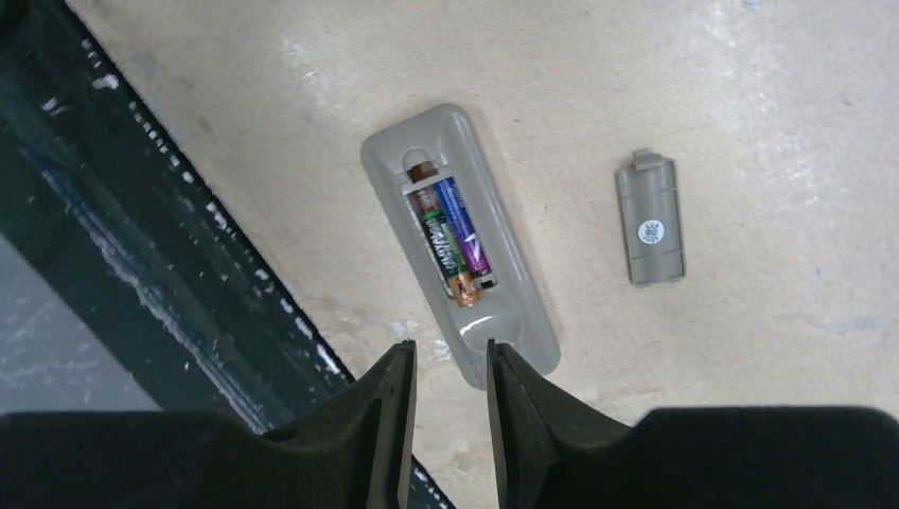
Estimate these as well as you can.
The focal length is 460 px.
Stitching this image onto the right end of a panorama, would the grey battery cover seen at (647, 179) sit nearer the stitch line than the far edge?
no
Which vertical edge of the picture, left or right, is furthest from the grey battery cover seen at (647, 179)?
left
